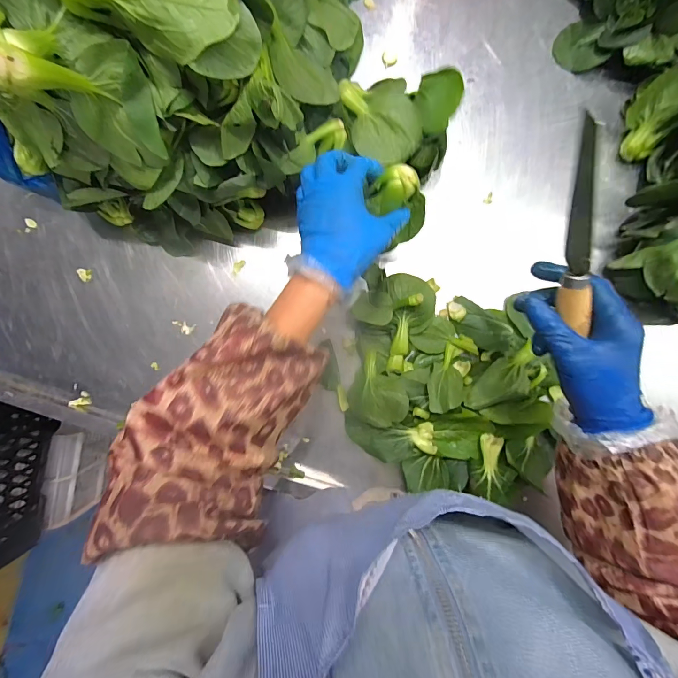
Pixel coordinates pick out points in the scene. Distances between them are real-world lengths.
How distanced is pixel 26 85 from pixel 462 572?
1.491 feet

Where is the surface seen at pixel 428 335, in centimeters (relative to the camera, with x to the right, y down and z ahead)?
(10.7, -0.8, 45.6)

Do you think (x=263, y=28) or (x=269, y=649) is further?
(x=263, y=28)

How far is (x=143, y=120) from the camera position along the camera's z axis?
29.7 cm

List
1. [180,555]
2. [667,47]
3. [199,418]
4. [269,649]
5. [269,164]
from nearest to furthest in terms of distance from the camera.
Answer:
[269,649] < [180,555] < [199,418] < [269,164] < [667,47]

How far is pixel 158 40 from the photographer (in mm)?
262

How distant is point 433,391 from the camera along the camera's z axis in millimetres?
426

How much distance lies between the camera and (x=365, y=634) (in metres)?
0.207

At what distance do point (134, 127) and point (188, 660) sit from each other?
381 millimetres

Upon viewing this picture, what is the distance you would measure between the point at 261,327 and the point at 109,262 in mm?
341

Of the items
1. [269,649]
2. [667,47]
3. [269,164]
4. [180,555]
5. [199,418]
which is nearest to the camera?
[269,649]

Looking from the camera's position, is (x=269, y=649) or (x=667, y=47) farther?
(x=667, y=47)

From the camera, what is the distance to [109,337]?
1.583 ft

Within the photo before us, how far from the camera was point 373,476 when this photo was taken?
1.528ft

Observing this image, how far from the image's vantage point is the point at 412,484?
1.480 feet

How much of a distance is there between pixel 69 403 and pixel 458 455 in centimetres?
49.3

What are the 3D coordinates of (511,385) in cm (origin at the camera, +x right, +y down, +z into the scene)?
(18.6, 4.7, 42.4)

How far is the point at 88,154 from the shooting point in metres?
0.337

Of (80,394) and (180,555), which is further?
(80,394)

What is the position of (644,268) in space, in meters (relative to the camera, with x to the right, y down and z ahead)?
(0.320, -0.078, 0.404)

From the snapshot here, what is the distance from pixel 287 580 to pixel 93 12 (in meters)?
0.449

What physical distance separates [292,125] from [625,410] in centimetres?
33.8

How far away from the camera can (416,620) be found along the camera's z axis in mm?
203
